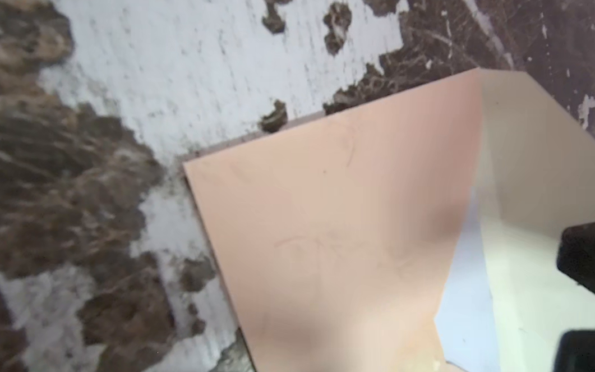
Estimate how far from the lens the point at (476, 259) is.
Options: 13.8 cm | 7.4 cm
13.8 cm
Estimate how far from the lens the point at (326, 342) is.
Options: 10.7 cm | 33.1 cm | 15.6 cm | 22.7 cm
10.7 cm
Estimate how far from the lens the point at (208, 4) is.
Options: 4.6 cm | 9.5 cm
9.5 cm
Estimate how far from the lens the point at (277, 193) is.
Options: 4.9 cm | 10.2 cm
10.2 cm
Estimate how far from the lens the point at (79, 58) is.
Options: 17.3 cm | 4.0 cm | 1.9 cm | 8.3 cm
8.3 cm
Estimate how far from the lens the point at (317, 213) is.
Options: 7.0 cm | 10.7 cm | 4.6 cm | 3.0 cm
10.7 cm
